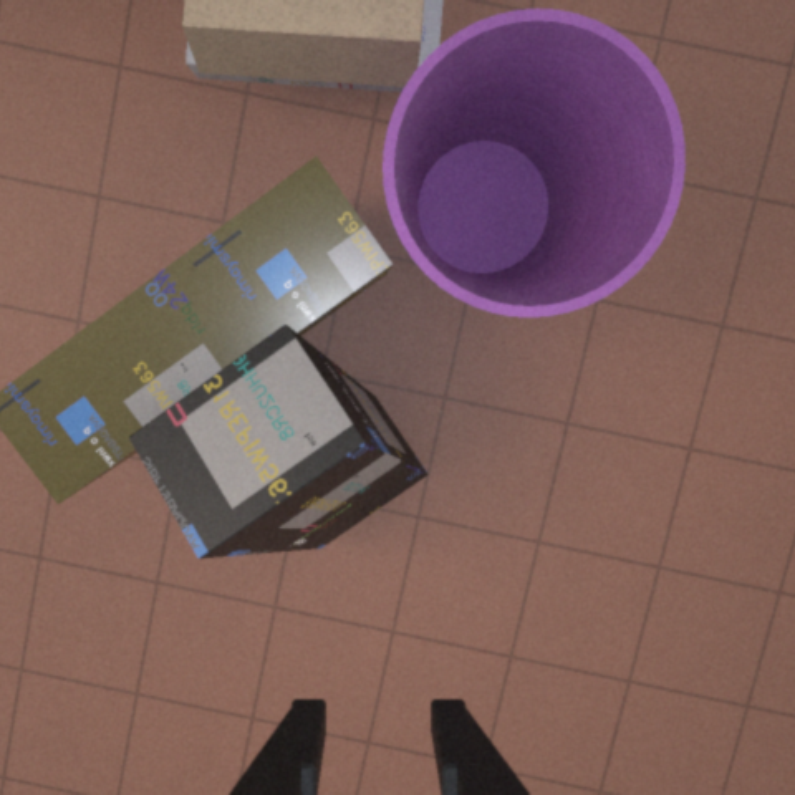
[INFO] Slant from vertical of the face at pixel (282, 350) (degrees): 71
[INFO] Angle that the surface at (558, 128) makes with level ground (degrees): 83
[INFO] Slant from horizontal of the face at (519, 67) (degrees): 84
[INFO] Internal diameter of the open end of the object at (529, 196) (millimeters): 86
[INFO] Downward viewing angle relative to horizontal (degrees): 83
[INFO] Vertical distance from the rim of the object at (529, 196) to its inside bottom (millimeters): 122
